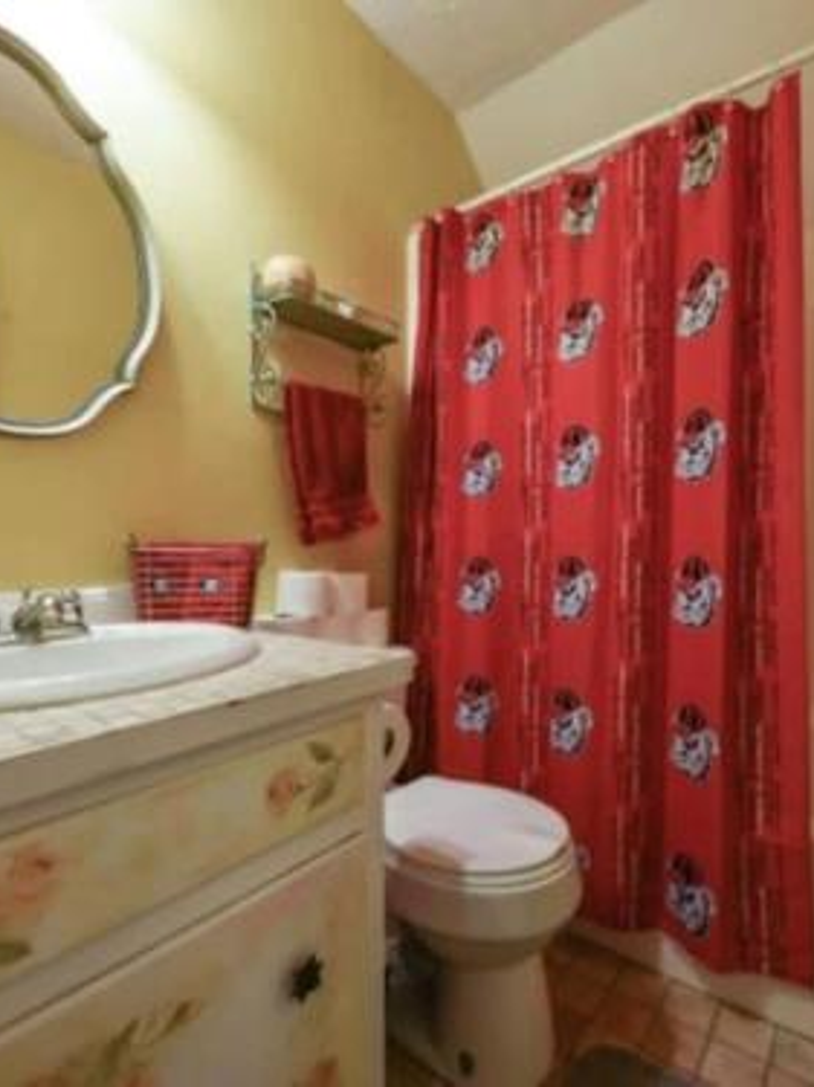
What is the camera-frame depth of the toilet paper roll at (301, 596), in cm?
126.2
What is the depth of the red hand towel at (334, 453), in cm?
140.6
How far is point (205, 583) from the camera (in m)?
1.060
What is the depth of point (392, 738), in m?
0.951
